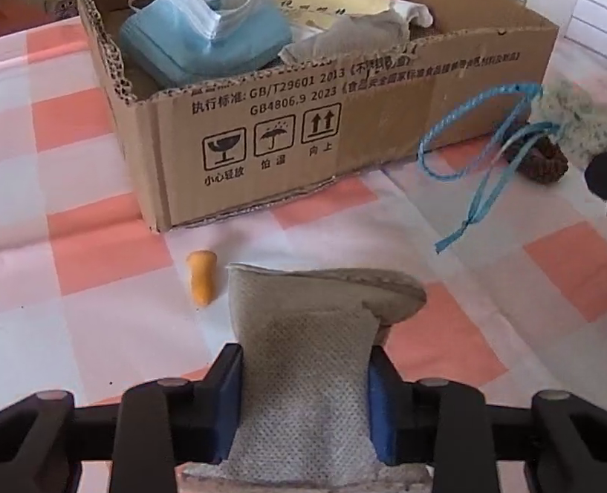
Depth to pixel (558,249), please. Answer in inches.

10.7 in

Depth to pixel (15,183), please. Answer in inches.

10.8 in

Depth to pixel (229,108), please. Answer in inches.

8.6 in

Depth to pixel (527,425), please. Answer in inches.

3.5 in

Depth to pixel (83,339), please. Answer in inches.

8.6 in

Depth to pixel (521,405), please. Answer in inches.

8.3 in

